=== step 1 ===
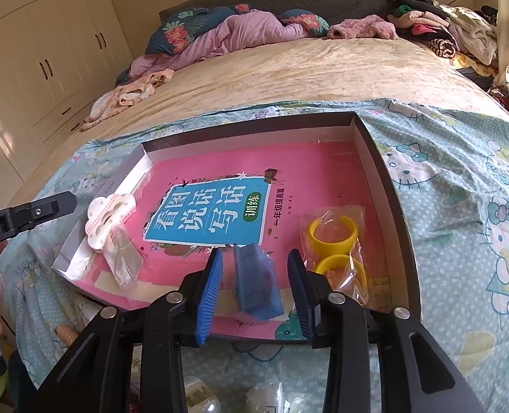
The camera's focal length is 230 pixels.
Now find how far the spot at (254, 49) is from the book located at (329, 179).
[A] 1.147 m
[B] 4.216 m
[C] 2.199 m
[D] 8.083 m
A
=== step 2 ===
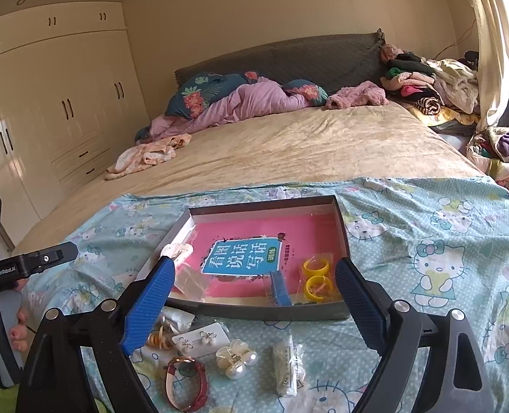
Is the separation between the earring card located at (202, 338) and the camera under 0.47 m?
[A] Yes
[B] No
A
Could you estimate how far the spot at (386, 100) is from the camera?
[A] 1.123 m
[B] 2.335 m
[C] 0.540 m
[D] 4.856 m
A
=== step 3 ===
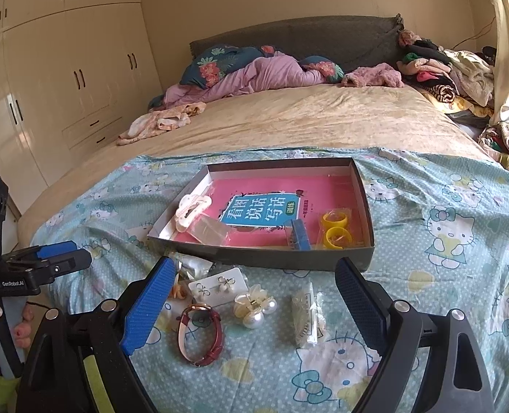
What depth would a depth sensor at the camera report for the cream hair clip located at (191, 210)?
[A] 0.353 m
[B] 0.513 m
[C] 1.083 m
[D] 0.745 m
A
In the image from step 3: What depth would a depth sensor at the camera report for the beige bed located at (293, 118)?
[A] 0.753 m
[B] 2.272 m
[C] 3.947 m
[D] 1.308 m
A
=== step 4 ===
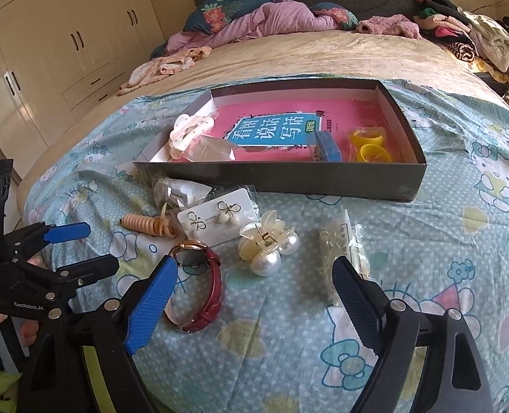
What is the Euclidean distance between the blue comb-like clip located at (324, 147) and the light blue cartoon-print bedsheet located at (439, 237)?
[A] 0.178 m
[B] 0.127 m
B
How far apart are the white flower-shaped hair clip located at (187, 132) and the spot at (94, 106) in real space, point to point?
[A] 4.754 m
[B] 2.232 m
B
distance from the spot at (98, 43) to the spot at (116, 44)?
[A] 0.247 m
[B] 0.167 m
A
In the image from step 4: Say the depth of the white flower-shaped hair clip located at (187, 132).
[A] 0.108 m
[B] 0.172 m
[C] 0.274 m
C
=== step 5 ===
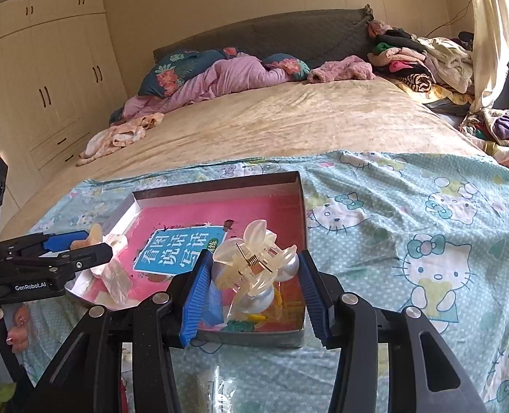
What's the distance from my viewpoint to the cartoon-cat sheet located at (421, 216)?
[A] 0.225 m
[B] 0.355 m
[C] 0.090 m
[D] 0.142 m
A
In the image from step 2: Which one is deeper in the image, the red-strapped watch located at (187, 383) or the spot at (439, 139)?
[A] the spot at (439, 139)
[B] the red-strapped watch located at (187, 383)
A
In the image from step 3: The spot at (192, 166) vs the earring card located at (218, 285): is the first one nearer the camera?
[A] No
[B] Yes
A
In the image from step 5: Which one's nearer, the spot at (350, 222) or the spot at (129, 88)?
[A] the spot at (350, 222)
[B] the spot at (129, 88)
A
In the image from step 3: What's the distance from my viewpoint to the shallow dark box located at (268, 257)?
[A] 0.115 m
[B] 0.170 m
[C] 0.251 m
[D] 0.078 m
C
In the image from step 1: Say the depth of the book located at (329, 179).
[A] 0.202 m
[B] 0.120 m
A
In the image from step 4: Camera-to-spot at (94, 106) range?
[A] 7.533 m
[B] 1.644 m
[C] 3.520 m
B
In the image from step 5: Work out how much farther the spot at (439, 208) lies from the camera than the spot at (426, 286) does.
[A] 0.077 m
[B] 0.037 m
A
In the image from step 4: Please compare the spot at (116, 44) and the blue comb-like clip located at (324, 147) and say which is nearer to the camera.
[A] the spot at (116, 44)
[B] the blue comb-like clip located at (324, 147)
B
